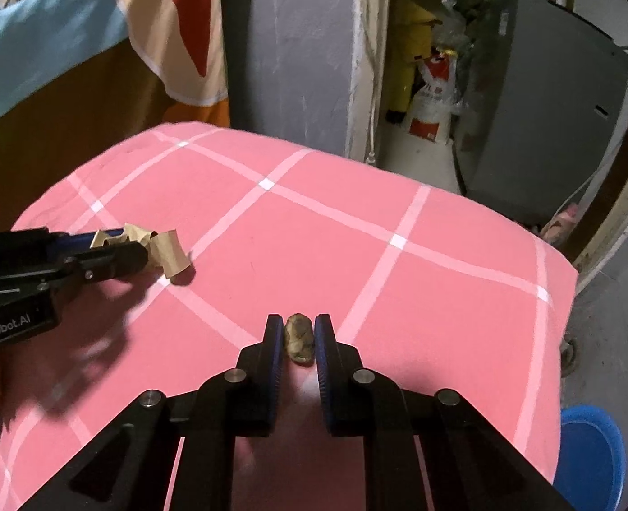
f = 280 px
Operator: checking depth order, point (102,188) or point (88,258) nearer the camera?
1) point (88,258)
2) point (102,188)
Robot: 1
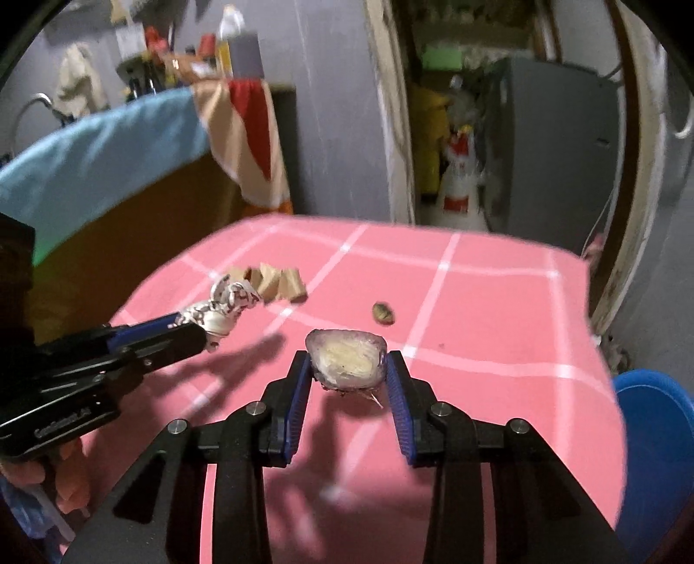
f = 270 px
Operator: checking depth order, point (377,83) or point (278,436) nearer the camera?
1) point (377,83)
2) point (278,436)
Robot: 2
